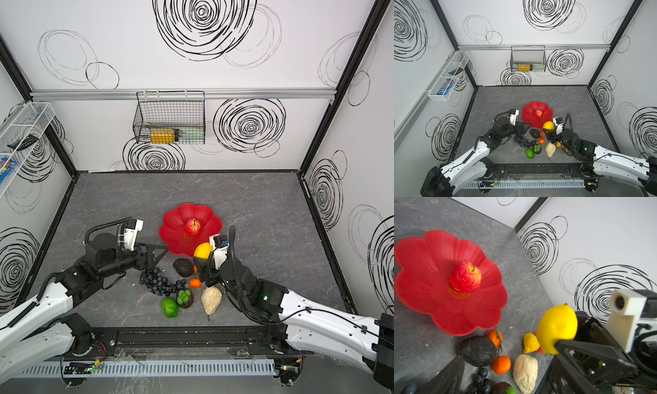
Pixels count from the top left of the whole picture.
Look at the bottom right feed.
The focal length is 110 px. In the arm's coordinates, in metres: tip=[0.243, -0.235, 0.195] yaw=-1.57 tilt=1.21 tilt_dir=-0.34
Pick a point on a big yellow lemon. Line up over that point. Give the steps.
Big yellow lemon: pixel (557, 328)
Going straight down, the gripper lands at: (443, 372)
Gap right in the picture ≈ 0.100 m
Gap up in the picture ≈ 0.049 m
Picture right, in the arm's axes = (cos(yaw), sin(yaw)) = (cos(-1.57), sin(-1.57)) = (0.001, -1.000)
Picture up, in the arm's axes = (-sin(yaw), cos(yaw)) = (1.000, 0.001)
Move = gap right * picture right + gap up * picture up = 0.100 * (0.001, -1.000) + 0.049 * (1.000, 0.001) = (0.049, -0.100) m
Target = tip + move = (0.243, -0.235) + (0.049, -0.100) = (0.292, -0.335) m
Length of the move = sqrt(0.049^2 + (-0.100)^2) = 0.111 m
Lined up before moving (within 0.02 m)? 0.111 >= 0.02, so no
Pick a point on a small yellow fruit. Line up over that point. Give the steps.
Small yellow fruit: pixel (530, 343)
Going straight down, the gripper lands at: (443, 372)
Gap right in the picture ≈ 0.219 m
Gap up in the picture ≈ 0.077 m
Picture right, in the arm's axes = (cos(yaw), sin(yaw)) = (cos(-1.57), sin(-1.57)) = (0.001, -1.000)
Picture up, in the arm's axes = (-sin(yaw), cos(yaw)) = (1.000, 0.001)
Move = gap right * picture right + gap up * picture up = 0.219 * (0.001, -1.000) + 0.077 * (1.000, 0.001) = (0.077, -0.219) m
Target = tip + move = (0.243, -0.235) + (0.077, -0.219) = (0.320, -0.454) m
Length of the move = sqrt(0.077^2 + (-0.219)^2) = 0.232 m
Lined up before moving (within 0.02 m)? 0.232 >= 0.02, so no
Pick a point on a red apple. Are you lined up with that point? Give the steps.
Red apple: pixel (465, 278)
Going straight down, the gripper lands at: (443, 372)
Gap right in the picture ≈ -0.022 m (as if seen from straight overhead; perspective puts the point's pixel right of the landing spot)
Gap up in the picture ≈ 0.166 m
Picture right, in the arm's axes = (cos(yaw), sin(yaw)) = (cos(-1.57), sin(-1.57)) = (0.001, -1.000)
Picture up, in the arm's axes = (-sin(yaw), cos(yaw)) = (1.000, 0.001)
Move = gap right * picture right + gap up * picture up = -0.022 * (0.001, -1.000) + 0.166 * (1.000, 0.001) = (0.166, 0.022) m
Target = tip + move = (0.243, -0.235) + (0.166, 0.022) = (0.409, -0.213) m
Length of the move = sqrt(0.166^2 + 0.022^2) = 0.167 m
Lined up (within 0.02 m)? 0.167 >= 0.02, so no
